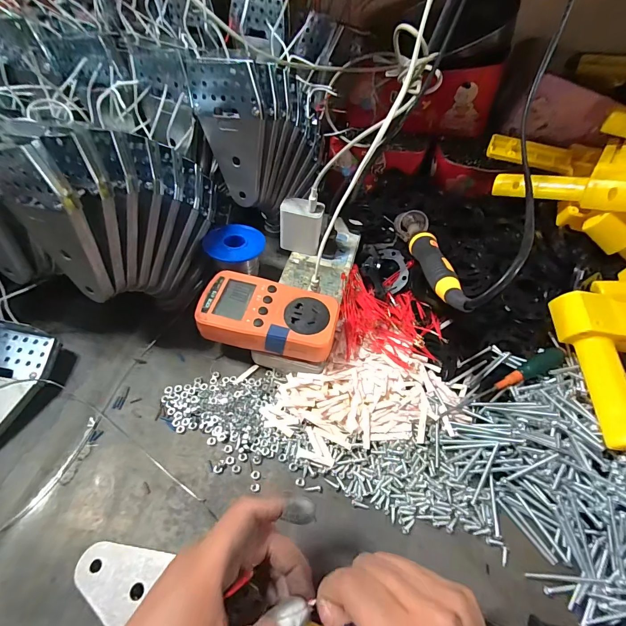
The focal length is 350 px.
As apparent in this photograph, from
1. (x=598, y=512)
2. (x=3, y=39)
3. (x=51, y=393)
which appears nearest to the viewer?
(x=598, y=512)

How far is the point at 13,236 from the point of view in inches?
11.18

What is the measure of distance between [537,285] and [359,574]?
356 mm

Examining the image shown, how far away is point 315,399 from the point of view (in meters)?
0.329

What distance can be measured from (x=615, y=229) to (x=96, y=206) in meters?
0.521

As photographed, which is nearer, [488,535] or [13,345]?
[488,535]

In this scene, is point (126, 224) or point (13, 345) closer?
point (126, 224)

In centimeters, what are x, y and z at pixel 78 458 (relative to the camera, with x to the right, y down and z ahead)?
(-20.2, 12.5, 29.9)

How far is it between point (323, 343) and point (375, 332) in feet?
0.260

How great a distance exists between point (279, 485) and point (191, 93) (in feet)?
1.230

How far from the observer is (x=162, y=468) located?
0.982 ft

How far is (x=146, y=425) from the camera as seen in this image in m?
0.322

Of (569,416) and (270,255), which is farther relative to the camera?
(270,255)

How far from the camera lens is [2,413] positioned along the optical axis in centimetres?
30.3

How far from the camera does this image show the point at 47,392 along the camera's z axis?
32.7cm

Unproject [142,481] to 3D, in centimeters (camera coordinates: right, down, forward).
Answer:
(-14.3, 14.2, 29.2)

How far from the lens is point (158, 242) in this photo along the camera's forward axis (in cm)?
33.4

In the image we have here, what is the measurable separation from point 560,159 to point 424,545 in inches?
19.55

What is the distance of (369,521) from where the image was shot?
28.5 centimetres

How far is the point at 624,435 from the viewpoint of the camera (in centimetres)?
27.5

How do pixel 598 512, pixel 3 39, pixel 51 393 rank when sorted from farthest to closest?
pixel 3 39 > pixel 51 393 > pixel 598 512

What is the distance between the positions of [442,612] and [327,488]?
133 millimetres

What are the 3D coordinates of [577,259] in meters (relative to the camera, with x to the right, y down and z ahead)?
(0.299, -0.061, 0.393)
